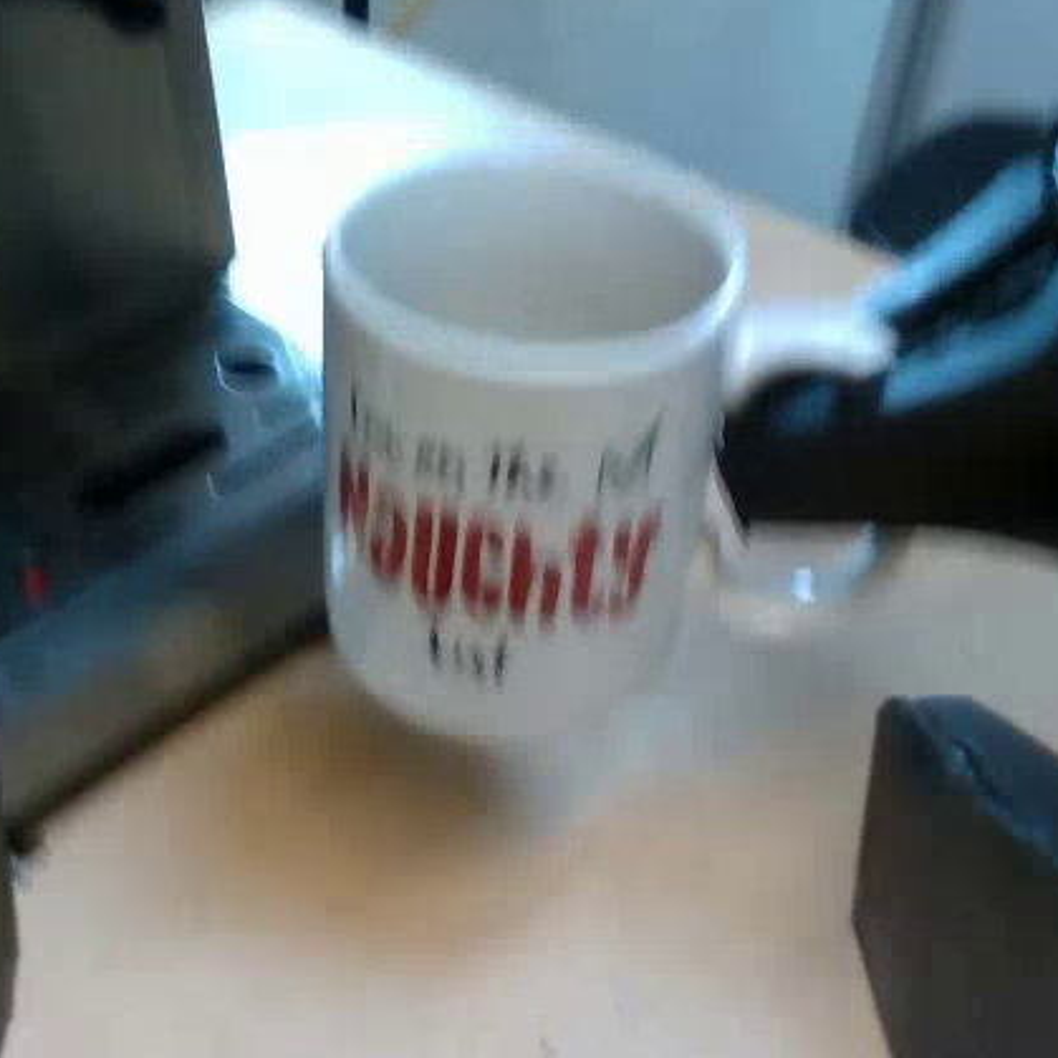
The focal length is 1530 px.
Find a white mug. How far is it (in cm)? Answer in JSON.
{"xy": [481, 395], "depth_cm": 27.1}
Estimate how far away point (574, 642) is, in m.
0.31
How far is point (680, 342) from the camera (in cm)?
27.0
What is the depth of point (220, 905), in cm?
39.9
